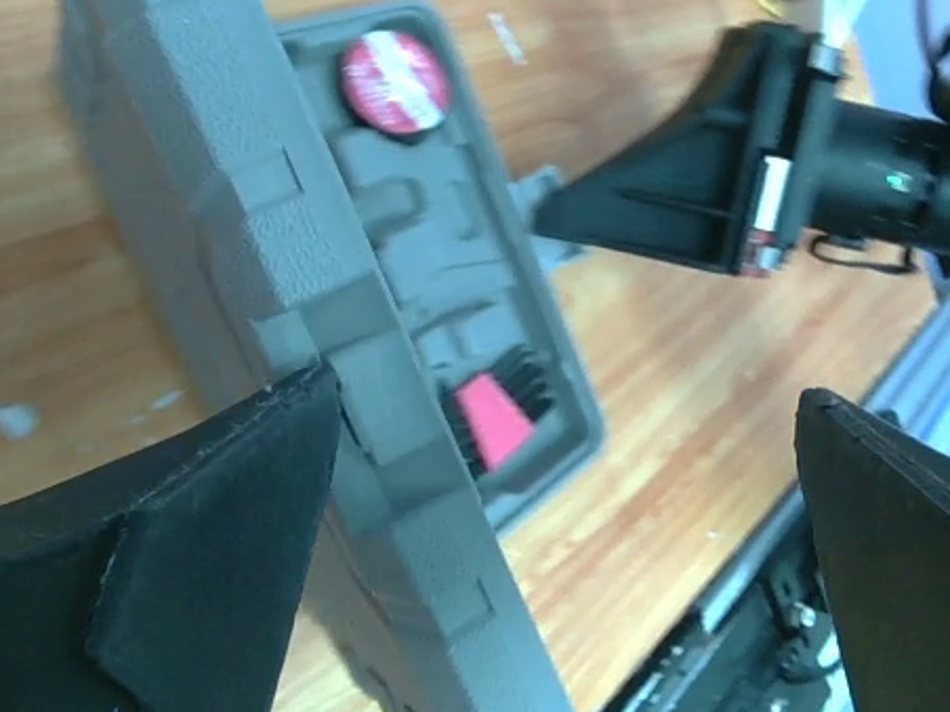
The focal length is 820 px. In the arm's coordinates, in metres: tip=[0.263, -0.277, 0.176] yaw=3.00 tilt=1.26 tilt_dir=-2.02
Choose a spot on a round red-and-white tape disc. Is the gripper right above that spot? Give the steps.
Round red-and-white tape disc: pixel (394, 80)
Where the gripper would land: (213, 438)
Error right in the image: about 0.039 m
Error up in the image: about 0.133 m
Image right, in the arm's axes = (cos(yaw), sin(yaw)) = (cos(3.00), sin(3.00)) = (-0.990, 0.141)
Image up, in the arm's axes = (-sin(yaw), cos(yaw)) = (-0.141, -0.990)
Move = error right * image right + error up * image up = 0.039 * (-0.990, 0.141) + 0.133 * (-0.141, -0.990) = (-0.057, -0.126) m
Target = tip + move = (0.263, -0.277) + (-0.057, -0.126) = (0.206, -0.403) m
Length of the move = sqrt((-0.057)^2 + (-0.126)^2) = 0.138 m
Lined up (within 0.02 m)? 0.138 >= 0.02, so no
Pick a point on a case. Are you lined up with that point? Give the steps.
Case: pixel (295, 238)
Where the gripper would land: (213, 438)
Error right in the image: about -0.045 m, after correcting for the viewing angle (in raw pixels, the point is right of the landing spot)
Error up in the image: about 0.023 m
Image right, in the arm's axes = (cos(yaw), sin(yaw)) = (cos(3.00), sin(3.00)) = (-0.990, 0.141)
Image up, in the arm's axes = (-sin(yaw), cos(yaw)) = (-0.141, -0.990)
Move = error right * image right + error up * image up = -0.045 * (-0.990, 0.141) + 0.023 * (-0.141, -0.990) = (0.041, -0.029) m
Target = tip + move = (0.263, -0.277) + (0.041, -0.029) = (0.304, -0.306) m
Length of the move = sqrt(0.041^2 + (-0.029)^2) = 0.050 m
Lined up (within 0.02 m)? 0.050 >= 0.02, so no
